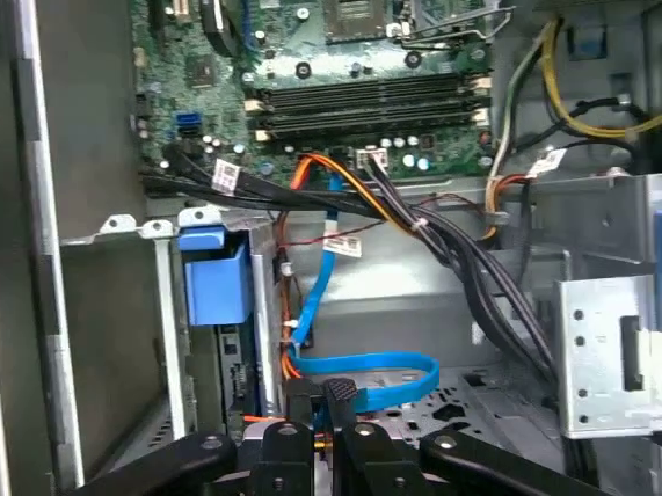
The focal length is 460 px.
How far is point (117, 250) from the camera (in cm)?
28.8
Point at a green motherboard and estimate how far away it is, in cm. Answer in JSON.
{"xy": [274, 58], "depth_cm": 31.9}
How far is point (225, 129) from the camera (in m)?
0.323
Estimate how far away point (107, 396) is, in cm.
24.5
